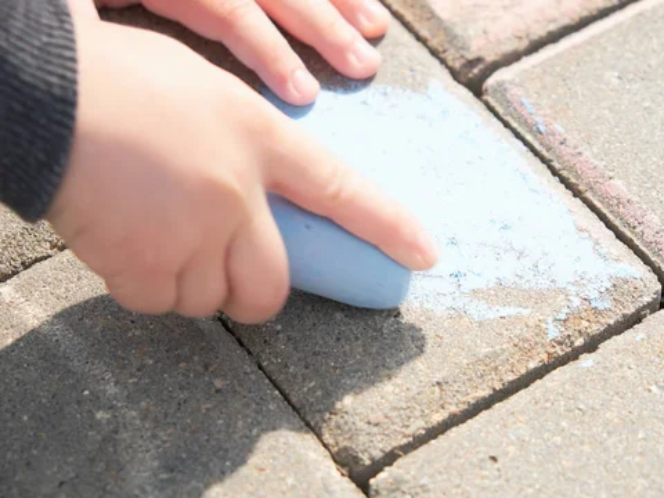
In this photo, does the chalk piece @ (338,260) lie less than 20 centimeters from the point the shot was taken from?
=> Nope
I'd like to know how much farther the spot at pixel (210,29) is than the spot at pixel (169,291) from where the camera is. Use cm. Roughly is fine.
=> 7
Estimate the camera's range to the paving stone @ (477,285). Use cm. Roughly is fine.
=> 39
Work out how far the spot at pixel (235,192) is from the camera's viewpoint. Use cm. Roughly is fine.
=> 34
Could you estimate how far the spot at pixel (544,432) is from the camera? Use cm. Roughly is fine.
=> 37
